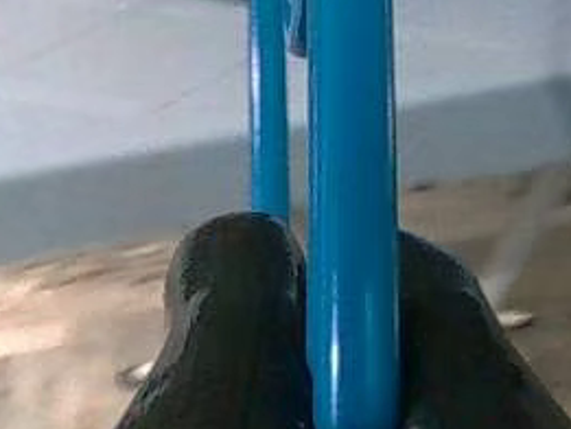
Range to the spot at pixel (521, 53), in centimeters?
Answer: The depth is 39.0 centimeters.
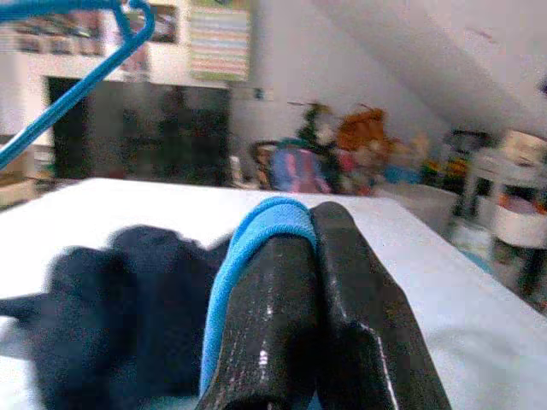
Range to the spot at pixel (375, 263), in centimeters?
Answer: The depth is 7.1 centimeters.
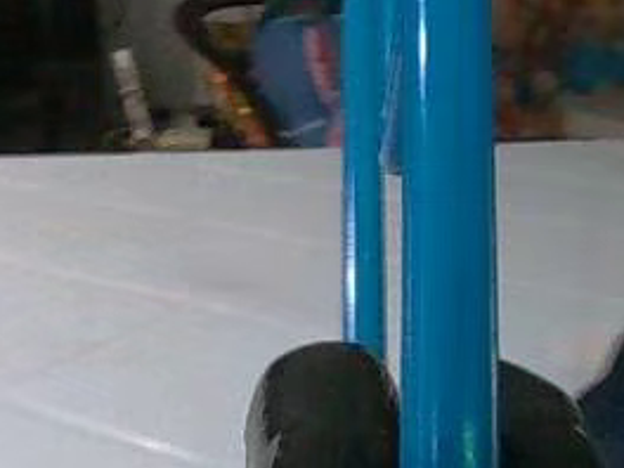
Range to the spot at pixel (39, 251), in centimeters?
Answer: The depth is 57.0 centimeters.
